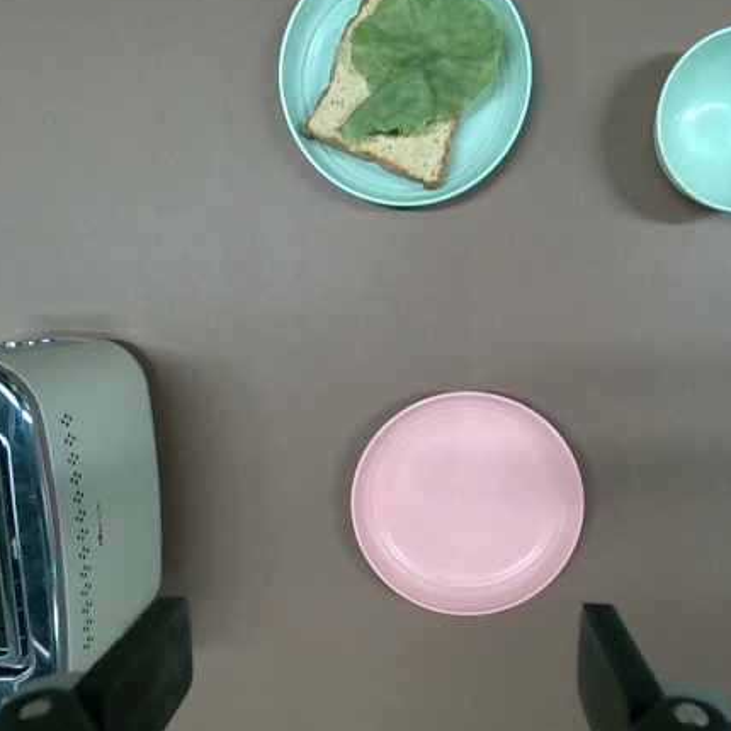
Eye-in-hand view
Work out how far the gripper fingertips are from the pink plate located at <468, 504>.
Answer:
~422mm
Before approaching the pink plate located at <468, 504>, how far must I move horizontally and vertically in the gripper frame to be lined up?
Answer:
right: 45mm, then down: 75mm
